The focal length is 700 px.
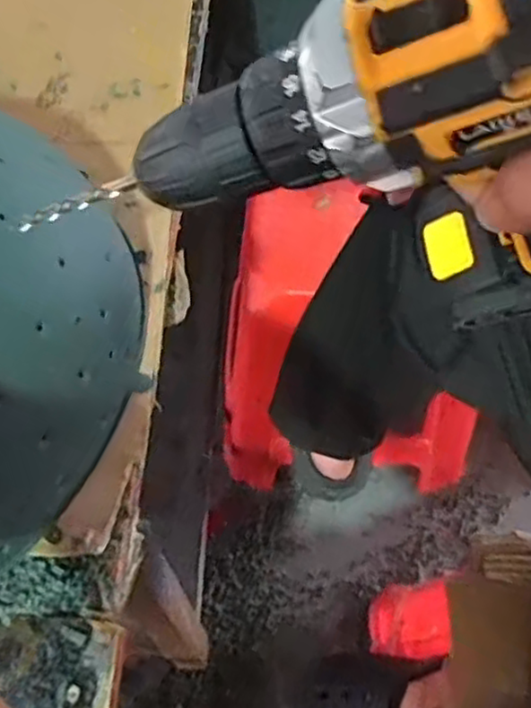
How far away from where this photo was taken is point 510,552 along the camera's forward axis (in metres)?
0.589

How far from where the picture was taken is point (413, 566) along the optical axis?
1058mm

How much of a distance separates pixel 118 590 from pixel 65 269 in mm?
148

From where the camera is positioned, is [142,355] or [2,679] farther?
[142,355]

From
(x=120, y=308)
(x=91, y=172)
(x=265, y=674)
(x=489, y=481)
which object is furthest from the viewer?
(x=489, y=481)

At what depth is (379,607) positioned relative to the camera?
3.352 ft

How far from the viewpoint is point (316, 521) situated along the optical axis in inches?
42.73

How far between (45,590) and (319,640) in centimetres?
76.2

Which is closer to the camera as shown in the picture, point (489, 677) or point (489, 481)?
point (489, 677)

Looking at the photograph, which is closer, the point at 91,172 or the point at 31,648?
the point at 31,648

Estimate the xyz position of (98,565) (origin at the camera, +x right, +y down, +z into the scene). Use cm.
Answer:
(-7.7, 9.6, 33.5)

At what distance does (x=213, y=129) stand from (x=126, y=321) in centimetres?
16.5

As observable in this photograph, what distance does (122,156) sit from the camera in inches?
18.27

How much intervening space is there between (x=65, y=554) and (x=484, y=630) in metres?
0.350

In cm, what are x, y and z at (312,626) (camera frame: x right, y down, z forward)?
(6.5, 37.2, 102.4)

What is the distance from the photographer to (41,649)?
0.317 meters

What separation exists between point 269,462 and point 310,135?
86.5 centimetres

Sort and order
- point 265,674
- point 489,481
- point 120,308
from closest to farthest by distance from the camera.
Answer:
point 120,308 < point 265,674 < point 489,481

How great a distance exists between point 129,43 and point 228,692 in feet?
2.707

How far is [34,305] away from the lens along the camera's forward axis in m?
0.297

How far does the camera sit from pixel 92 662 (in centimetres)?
31.3

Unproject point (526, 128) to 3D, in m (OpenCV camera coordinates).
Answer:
(0.075, -0.065, 0.194)

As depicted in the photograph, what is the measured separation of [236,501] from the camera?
108.3 cm
